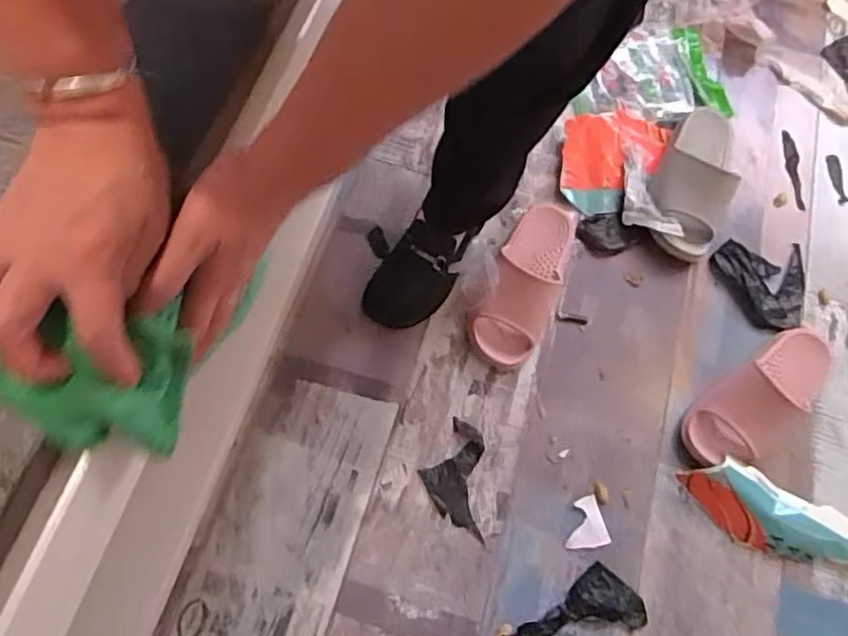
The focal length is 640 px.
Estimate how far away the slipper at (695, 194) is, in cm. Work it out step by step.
Edges: (728, 119), (662, 250)
True size across the view ≈ 21.6 cm
Size in the image = √((728 - 662)² + (250 - 119)²) = 147 px
Depth = focal length · true size / size in the image = 640 · 21.6 / 147 = 94.0 cm
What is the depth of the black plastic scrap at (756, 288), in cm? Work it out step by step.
Edges: (711, 272), (805, 272)
True size across the view ≈ 13.4 cm
Size in the image = 805 - 711 = 94 px
Depth = focal length · true size / size in the image = 640 · 13.4 / 94 = 91.2 cm
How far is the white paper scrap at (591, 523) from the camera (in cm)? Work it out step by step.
Edges: (590, 494), (590, 550)
True size across the view ≈ 6.8 cm
Size in the image = 550 - 494 = 56 px
Depth = focal length · true size / size in the image = 640 · 6.8 / 56 = 77.7 cm
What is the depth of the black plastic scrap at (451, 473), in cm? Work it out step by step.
Edges: (457, 417), (456, 527)
True size across the view ≈ 13.6 cm
Size in the image = √((457 - 456)² + (527 - 417)²) = 110 px
Depth = focal length · true size / size in the image = 640 · 13.6 / 110 = 79.1 cm
